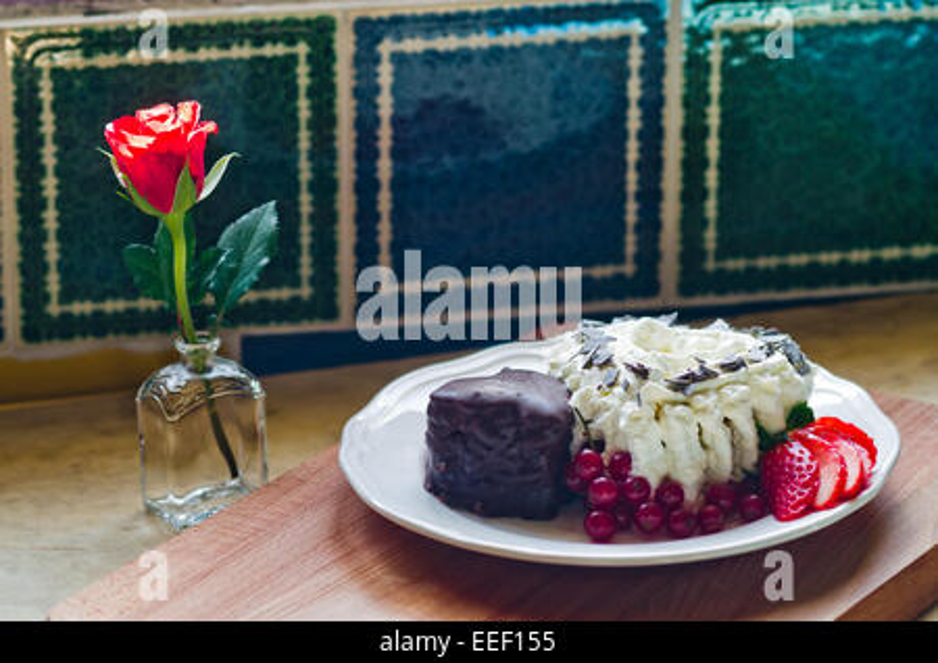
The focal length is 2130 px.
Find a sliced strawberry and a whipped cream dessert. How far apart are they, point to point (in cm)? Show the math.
Sliced strawberry: at (791, 480), depth ≈ 94.3 cm
Whipped cream dessert: at (680, 395), depth ≈ 94.8 cm
Gap across the image ≈ 6.1 cm
Depth gap = 94.8 - 94.3 = 0.5 cm
Total distance = √(gap across the image² + depth gap²) = √(6.1² + 0.5²) = 6.1 cm
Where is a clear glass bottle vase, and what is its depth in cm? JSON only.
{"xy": [201, 434], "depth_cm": 103.4}
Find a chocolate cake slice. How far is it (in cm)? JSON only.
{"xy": [499, 443], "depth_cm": 94.6}
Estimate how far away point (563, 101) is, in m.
1.232
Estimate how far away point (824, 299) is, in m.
1.323
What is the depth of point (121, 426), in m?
1.164
